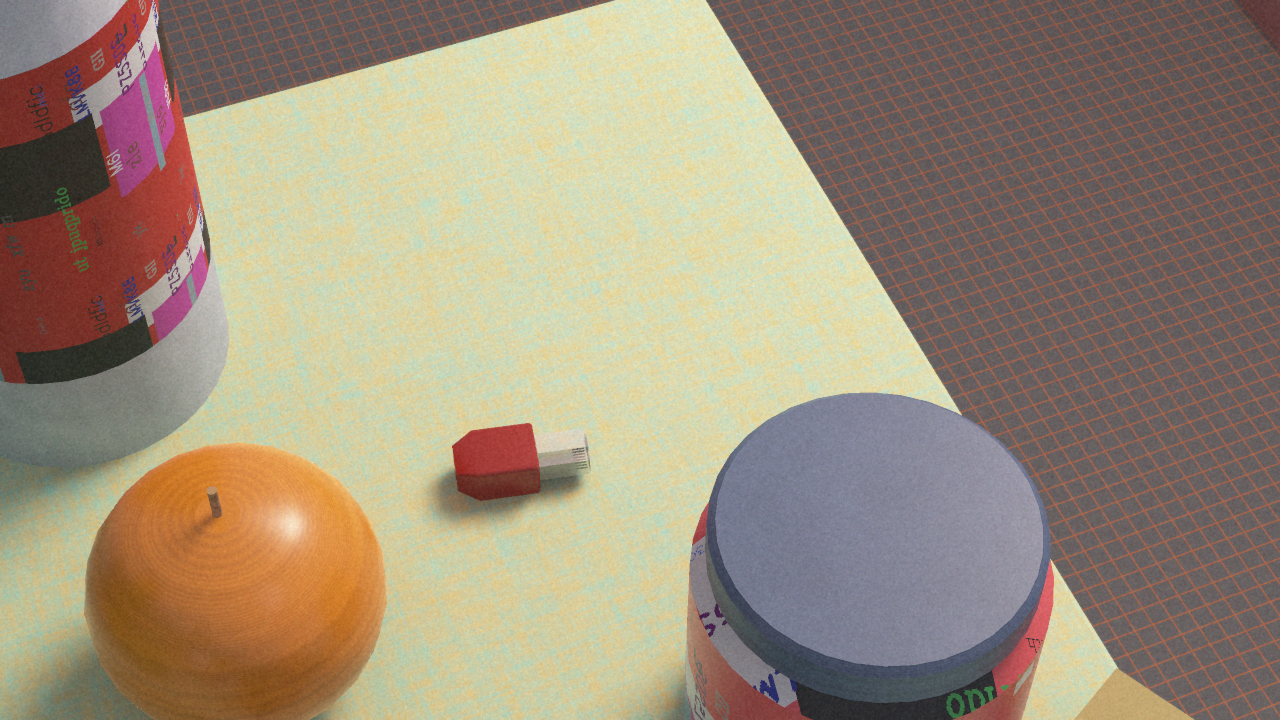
Q1. Camera-wise, the plug near column 516, row 460 or the jar near column 867, row 570, which is closer?
A1. the jar

Q2. Range to point column 1006, row 432?
A2. 1.79 meters

Q3. Tell me how far it is between the plug near column 516, row 460 and the jar near column 867, row 570.
A3. 0.15 meters

